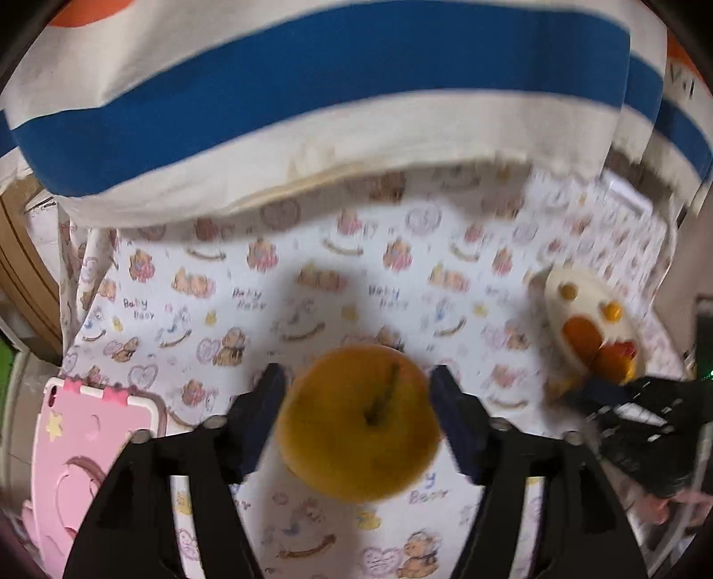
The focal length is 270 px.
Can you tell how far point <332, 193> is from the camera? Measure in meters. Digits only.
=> 0.219
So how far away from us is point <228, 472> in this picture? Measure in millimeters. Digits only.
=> 60
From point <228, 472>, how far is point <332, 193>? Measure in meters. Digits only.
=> 0.211
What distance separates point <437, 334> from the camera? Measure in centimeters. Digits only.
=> 23.5
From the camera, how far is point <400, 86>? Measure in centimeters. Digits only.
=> 11.3
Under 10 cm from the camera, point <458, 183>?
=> no
